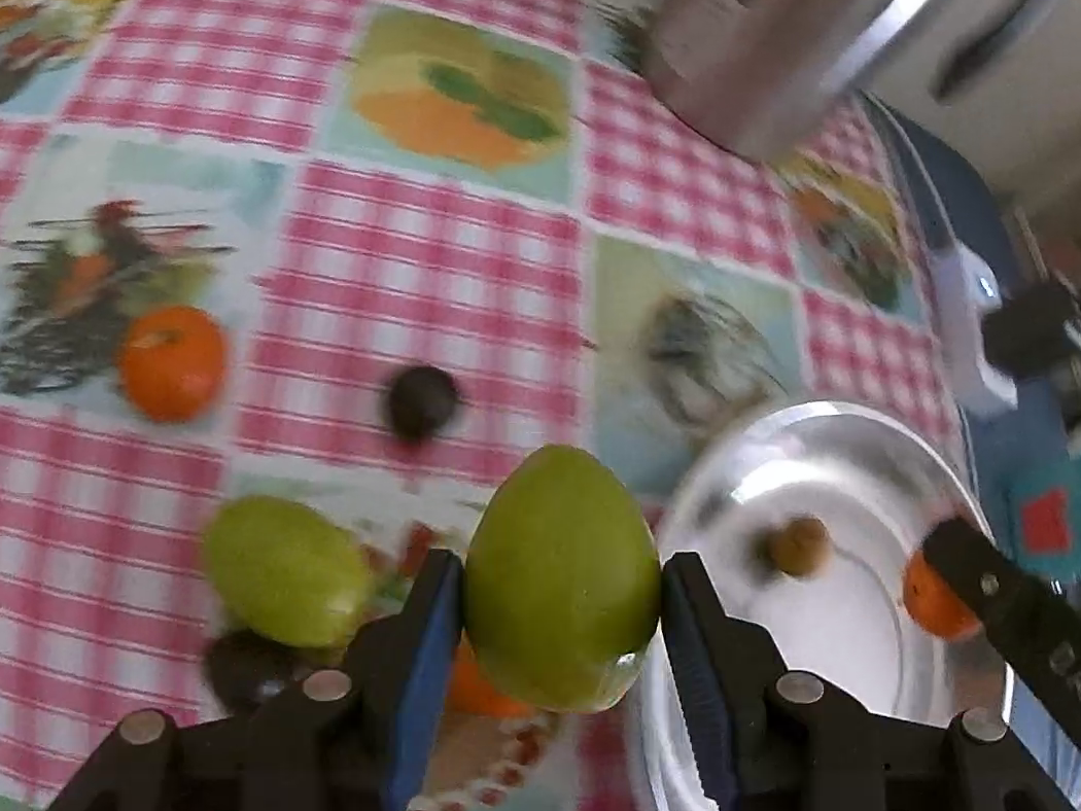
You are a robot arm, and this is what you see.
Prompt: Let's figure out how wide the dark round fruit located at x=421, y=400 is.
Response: Measured across, the dark round fruit located at x=421, y=400 comes to 25 mm.

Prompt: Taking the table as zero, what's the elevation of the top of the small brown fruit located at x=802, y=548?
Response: The top of the small brown fruit located at x=802, y=548 is 22 mm above the table.

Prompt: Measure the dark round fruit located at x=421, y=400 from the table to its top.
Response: In this pose, the height of the dark round fruit located at x=421, y=400 is 19 mm.

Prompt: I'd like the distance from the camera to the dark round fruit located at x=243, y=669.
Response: The depth at the dark round fruit located at x=243, y=669 is 146 mm.

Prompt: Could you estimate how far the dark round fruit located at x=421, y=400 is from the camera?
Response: Seen from the camera, the dark round fruit located at x=421, y=400 lies at a depth of 197 mm.

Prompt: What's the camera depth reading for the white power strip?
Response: The depth at the white power strip is 356 mm.

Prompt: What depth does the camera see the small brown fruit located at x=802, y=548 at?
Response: In this image, the depth of the small brown fruit located at x=802, y=548 is roughly 234 mm.

